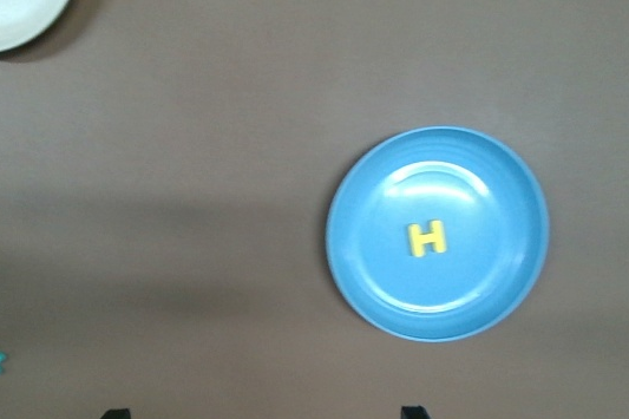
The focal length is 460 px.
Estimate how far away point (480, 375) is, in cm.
45.8
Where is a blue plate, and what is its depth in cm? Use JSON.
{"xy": [438, 224], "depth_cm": 42.8}
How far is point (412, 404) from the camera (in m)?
0.47
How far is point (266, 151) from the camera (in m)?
0.43
